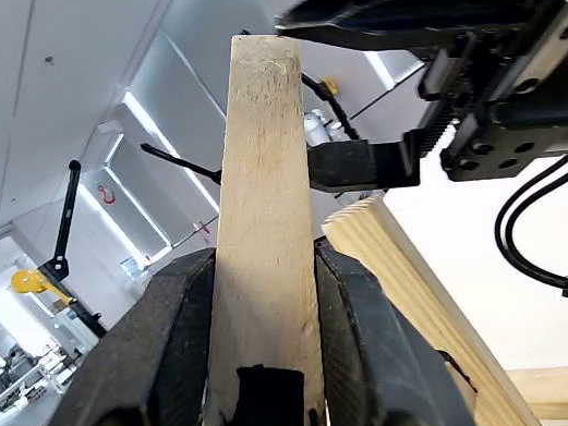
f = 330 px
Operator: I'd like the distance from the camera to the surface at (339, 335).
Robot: 0.061 meters
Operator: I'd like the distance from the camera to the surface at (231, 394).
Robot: 0.068 meters
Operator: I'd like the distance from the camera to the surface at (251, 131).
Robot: 0.105 meters
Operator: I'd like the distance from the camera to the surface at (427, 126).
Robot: 0.180 meters
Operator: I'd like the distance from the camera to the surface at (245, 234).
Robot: 0.086 meters
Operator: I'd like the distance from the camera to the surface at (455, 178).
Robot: 0.173 meters
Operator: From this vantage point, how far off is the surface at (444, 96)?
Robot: 0.159 meters
